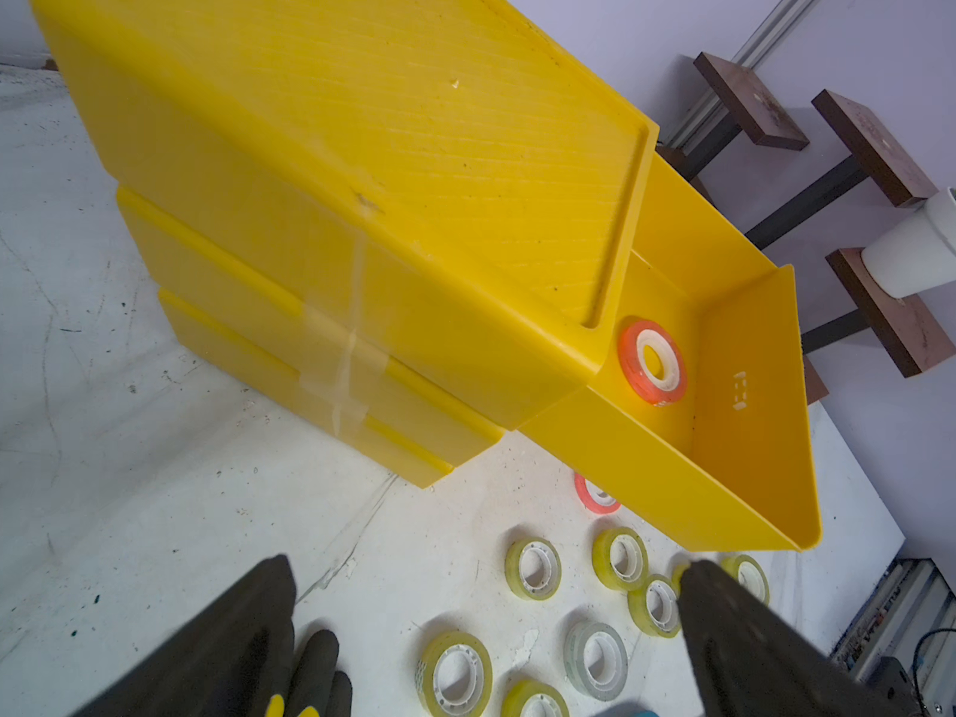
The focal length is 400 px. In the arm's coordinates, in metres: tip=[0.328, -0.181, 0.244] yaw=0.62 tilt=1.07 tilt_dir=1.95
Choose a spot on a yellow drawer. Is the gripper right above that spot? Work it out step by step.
Yellow drawer: at (347, 372)
Going straight down, the gripper lands at: (356, 607)
Error right in the image: about -0.038 m
Error up in the image: about 0.095 m
Image right, in the arm's axes = (cos(yaw), sin(yaw)) = (cos(0.62), sin(0.62)) = (0.814, 0.581)
Image up, in the arm's axes = (-sin(yaw), cos(yaw)) = (-0.581, 0.814)
Move = error right * image right + error up * image up = -0.038 * (0.814, 0.581) + 0.095 * (-0.581, 0.814) = (-0.086, 0.055) m
New position = tip + move = (0.328, -0.181) + (-0.086, 0.055) = (0.242, -0.126) m
Length of the move = sqrt((-0.086)^2 + 0.055^2) = 0.102 m
Lined up (within 0.02 m)? 0.102 >= 0.02, so no
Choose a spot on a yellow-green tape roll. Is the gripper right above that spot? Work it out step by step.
Yellow-green tape roll: at (455, 669)
Going straight down, the gripper lands at: (356, 607)
Error right in the image: about 0.073 m
Error up in the image: about -0.034 m
Image right, in the arm's axes = (cos(yaw), sin(yaw)) = (cos(0.62), sin(0.62)) = (0.814, 0.581)
Image up, in the arm's axes = (-sin(yaw), cos(yaw)) = (-0.581, 0.814)
Move = error right * image right + error up * image up = 0.073 * (0.814, 0.581) + (-0.034) * (-0.581, 0.814) = (0.079, 0.015) m
New position = tip + move = (0.328, -0.181) + (0.079, 0.015) = (0.407, -0.166) m
Length of the move = sqrt(0.079^2 + 0.015^2) = 0.080 m
Lined up (within 0.02 m)? 0.080 >= 0.02, so no
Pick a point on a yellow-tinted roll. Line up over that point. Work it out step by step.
Yellow-tinted roll: at (658, 622)
Going straight down, the gripper lands at: (356, 607)
Error right in the image: about 0.254 m
Error up in the image: about -0.008 m
Image right, in the arm's axes = (cos(yaw), sin(yaw)) = (cos(0.62), sin(0.62)) = (0.814, 0.581)
Image up, in the arm's axes = (-sin(yaw), cos(yaw)) = (-0.581, 0.814)
Move = error right * image right + error up * image up = 0.254 * (0.814, 0.581) + (-0.008) * (-0.581, 0.814) = (0.211, 0.141) m
New position = tip + move = (0.328, -0.181) + (0.211, 0.141) = (0.539, -0.040) m
Length of the move = sqrt(0.211^2 + 0.141^2) = 0.254 m
Lined up before the move (within 0.02 m)? 0.254 >= 0.02, so no
